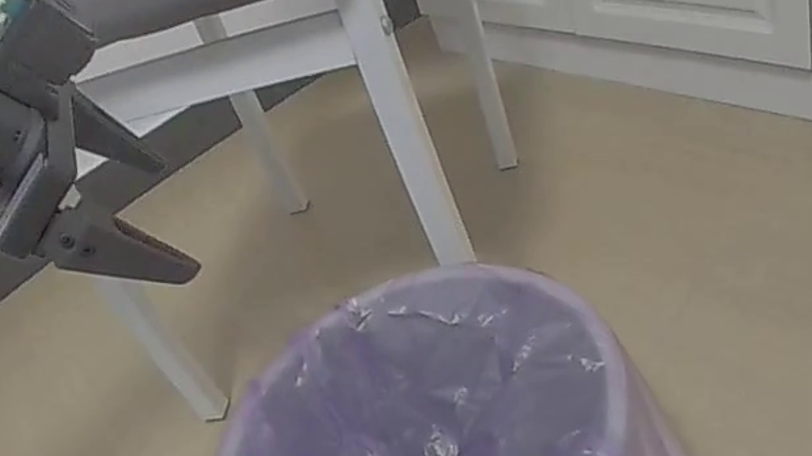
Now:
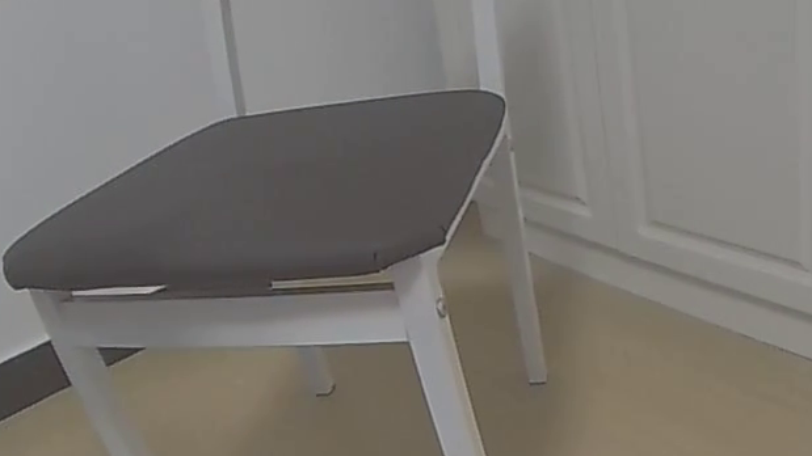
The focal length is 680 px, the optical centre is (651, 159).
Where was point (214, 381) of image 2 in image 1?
[190, 225]
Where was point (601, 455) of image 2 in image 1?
[578, 218]
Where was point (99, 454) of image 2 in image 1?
[86, 314]
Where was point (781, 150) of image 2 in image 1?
out of view
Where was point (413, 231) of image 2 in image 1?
out of view
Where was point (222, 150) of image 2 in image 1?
out of view
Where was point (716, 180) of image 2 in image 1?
out of view
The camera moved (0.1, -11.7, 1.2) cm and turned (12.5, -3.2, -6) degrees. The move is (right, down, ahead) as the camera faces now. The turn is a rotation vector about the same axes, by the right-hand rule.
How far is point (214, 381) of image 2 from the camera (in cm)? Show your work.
Same point in image 1: (190, 225)
Lens distortion: too large to triangulate
Depth by eye ≈ 94.6 cm
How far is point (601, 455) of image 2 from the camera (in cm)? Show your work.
Same point in image 1: (578, 218)
Lens distortion: too large to triangulate
Depth by eye ≈ 79.4 cm
